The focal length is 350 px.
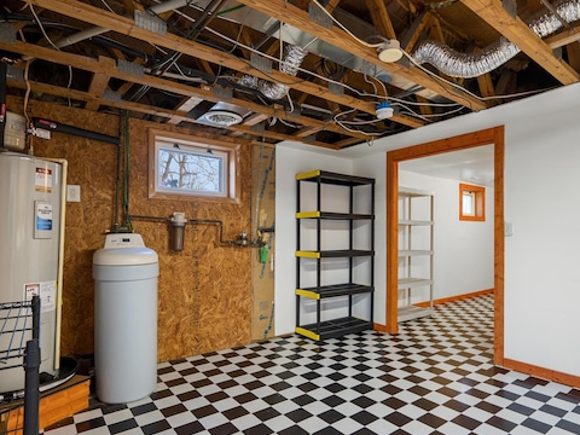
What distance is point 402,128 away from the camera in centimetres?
372

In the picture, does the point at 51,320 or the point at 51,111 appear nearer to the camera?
the point at 51,320

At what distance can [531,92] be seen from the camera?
2.64 meters

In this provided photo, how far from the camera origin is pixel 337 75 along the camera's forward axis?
9.07 ft

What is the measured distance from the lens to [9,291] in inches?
99.2

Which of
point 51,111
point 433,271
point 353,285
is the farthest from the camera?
point 433,271

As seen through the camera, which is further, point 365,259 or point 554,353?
point 365,259

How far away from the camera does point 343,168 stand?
5.07 meters

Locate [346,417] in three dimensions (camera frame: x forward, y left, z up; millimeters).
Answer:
(2474, -414, -1447)

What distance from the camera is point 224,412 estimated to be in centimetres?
263

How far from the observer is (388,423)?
237cm

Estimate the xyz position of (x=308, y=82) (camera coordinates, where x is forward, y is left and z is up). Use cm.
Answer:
(256, -15, 98)

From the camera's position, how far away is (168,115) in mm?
3368

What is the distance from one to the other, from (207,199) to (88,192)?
1.09 metres

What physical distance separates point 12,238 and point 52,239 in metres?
0.23

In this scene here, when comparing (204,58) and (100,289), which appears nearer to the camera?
(204,58)

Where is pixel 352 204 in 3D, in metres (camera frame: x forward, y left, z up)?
(5.09, -0.93, 0.18)

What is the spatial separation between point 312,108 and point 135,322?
2325 millimetres

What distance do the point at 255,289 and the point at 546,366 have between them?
308 cm

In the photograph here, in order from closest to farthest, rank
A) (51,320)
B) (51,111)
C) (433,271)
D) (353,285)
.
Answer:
1. (51,320)
2. (51,111)
3. (353,285)
4. (433,271)

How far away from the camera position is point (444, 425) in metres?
2.31

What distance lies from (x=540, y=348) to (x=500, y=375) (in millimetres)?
443

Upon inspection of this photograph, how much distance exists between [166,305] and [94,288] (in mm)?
709
